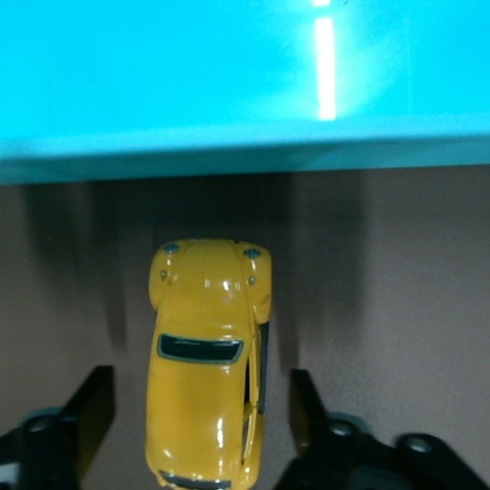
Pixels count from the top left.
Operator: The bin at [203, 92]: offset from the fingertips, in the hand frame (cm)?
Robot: right 0.1, up 12.7, forward 1.0
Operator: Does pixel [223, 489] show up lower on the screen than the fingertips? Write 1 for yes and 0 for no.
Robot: 1
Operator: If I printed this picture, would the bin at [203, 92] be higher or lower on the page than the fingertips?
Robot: higher
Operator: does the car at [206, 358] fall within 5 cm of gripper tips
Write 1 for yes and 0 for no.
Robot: 1
